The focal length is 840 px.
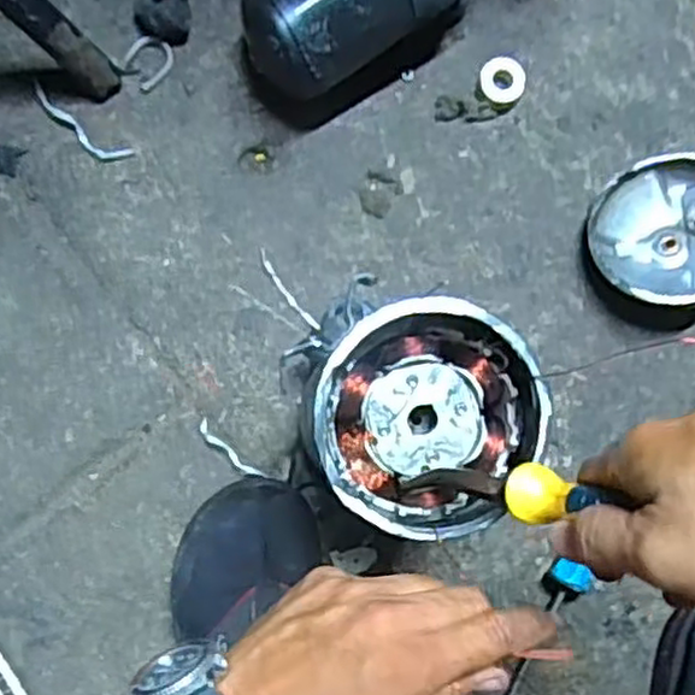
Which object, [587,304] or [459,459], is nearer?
[459,459]

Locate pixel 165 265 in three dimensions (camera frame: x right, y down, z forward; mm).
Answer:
(-129, -55, 609)

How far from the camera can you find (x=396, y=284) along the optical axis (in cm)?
62.2

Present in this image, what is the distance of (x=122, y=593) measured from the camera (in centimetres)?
58.6

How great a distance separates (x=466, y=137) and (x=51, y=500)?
0.395m

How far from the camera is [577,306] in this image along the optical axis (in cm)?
62.7

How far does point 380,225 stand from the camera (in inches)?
24.59

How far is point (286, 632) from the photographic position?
0.355 m

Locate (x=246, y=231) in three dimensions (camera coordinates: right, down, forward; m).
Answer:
(-0.072, -0.079, 0.616)

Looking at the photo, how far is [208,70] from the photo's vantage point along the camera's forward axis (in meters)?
0.629

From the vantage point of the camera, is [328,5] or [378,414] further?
[328,5]

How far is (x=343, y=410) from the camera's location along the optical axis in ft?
1.408

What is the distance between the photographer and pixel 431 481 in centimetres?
42.7

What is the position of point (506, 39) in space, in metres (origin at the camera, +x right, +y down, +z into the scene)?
(0.112, -0.213, 0.647)

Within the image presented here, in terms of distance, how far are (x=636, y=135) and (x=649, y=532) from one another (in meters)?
0.428

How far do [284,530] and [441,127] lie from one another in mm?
307

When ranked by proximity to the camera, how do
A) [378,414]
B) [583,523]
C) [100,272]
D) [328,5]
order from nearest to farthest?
[583,523]
[378,414]
[328,5]
[100,272]

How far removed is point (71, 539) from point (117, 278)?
0.190 m

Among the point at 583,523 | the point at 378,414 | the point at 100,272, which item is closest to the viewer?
the point at 583,523

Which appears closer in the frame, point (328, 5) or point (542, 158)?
point (328, 5)

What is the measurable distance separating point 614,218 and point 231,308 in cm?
28.2

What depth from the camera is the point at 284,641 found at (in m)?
0.351

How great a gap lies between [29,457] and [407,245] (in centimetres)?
31.2
